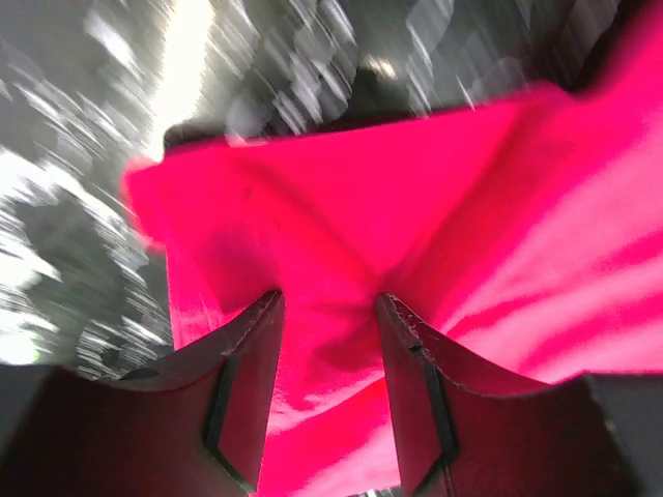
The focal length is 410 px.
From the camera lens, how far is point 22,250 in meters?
0.13

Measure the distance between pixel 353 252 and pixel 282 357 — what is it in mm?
52

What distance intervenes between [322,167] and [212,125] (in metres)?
0.03

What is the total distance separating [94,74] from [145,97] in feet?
0.04

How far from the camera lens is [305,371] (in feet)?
0.52

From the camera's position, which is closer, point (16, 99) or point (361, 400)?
point (16, 99)

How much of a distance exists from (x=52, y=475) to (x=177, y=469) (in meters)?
0.03

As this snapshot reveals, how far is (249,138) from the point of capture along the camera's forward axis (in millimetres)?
119

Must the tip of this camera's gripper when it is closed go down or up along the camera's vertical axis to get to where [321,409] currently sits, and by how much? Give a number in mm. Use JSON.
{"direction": "down", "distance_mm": 46}

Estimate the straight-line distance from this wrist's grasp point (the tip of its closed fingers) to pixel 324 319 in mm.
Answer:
6

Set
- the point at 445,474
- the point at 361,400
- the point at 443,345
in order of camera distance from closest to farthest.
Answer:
the point at 445,474
the point at 443,345
the point at 361,400

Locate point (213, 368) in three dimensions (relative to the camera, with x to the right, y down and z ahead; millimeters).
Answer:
(-23, 23, 79)

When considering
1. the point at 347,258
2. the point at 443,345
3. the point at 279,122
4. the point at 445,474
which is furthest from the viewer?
the point at 347,258

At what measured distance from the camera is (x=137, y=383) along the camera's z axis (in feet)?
0.21

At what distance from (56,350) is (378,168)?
0.460ft

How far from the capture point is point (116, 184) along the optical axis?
123mm

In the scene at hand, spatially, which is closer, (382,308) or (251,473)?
(251,473)

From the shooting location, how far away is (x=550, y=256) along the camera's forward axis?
14.0 centimetres

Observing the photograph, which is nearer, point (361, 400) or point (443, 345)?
point (443, 345)

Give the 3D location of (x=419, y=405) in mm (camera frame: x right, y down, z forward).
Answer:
(18, 33, 86)

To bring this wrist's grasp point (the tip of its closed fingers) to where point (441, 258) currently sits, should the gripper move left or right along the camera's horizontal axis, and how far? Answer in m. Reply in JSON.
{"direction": "right", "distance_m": 0.039}

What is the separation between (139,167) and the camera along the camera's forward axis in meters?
0.12

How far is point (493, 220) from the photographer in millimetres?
131

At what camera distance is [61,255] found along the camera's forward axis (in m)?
0.13

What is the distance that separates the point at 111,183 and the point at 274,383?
0.287 feet

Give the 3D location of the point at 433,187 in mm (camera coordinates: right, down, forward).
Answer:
(32, -20, 127)

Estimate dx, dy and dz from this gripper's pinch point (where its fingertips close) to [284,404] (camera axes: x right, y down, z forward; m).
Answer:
(-0.018, 0.043, 0.015)
